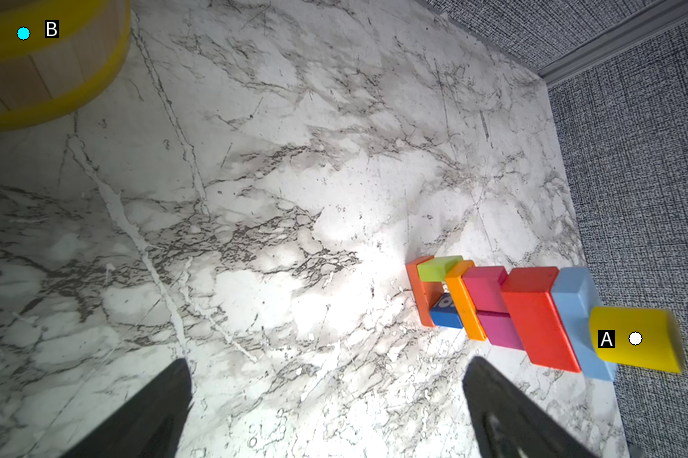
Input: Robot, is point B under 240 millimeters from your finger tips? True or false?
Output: true
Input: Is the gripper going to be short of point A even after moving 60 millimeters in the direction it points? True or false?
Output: false
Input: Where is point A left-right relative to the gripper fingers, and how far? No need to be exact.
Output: right: 169 millimeters
